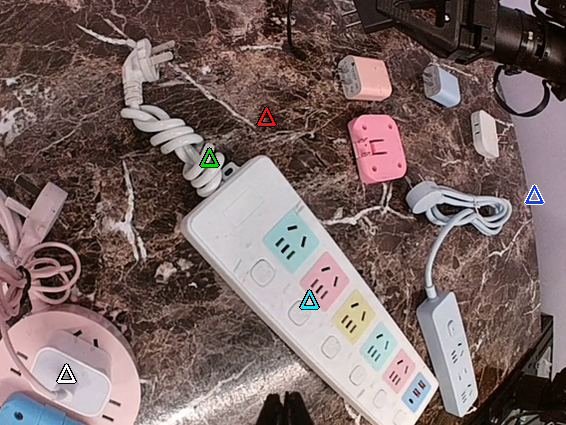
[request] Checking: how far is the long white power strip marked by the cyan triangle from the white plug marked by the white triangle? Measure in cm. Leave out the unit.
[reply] 17.0
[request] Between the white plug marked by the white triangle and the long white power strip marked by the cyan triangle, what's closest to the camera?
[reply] white plug
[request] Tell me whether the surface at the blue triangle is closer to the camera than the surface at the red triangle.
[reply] no
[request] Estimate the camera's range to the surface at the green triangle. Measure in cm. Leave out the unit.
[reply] 21.7
